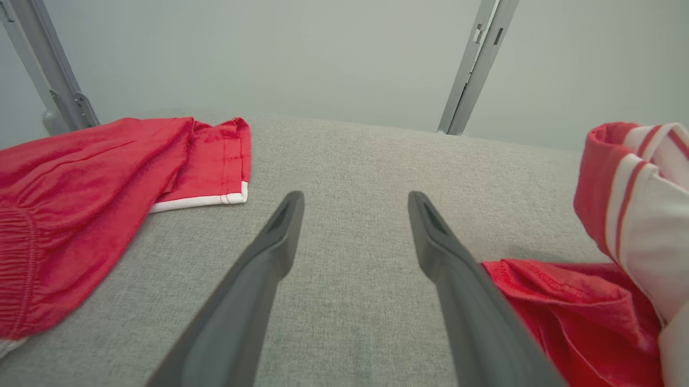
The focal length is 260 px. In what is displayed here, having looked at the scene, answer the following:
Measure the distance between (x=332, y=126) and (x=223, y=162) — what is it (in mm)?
170

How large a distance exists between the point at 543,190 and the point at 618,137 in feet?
0.57

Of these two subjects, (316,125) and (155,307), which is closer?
(155,307)

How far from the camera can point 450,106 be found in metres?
0.68

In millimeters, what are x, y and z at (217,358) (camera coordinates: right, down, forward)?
(-26, 36, 53)

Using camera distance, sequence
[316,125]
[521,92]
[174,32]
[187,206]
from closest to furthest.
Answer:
[187,206] → [316,125] → [174,32] → [521,92]

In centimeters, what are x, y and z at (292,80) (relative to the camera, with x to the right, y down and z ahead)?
(-12.6, -25.8, 64.7)

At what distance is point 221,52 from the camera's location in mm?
611

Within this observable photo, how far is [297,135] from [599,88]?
2.511 ft

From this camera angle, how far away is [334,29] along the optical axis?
0.58 metres

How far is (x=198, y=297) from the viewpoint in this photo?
16.8 centimetres

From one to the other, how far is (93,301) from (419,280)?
21.6 centimetres

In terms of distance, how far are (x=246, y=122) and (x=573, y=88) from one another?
762 millimetres

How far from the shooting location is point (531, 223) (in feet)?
0.82

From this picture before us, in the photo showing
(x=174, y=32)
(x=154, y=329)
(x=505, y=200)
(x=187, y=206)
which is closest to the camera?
(x=154, y=329)

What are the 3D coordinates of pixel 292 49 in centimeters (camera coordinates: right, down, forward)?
(-11.9, -31.3, 60.3)

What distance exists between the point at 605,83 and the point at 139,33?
1.12 m

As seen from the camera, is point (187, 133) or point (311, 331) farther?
point (187, 133)

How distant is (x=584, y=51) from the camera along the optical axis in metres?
0.58

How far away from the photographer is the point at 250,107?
690 mm

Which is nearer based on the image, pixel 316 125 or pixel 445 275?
pixel 445 275

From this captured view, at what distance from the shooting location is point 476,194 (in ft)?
0.91

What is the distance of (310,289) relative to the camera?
7.06 inches
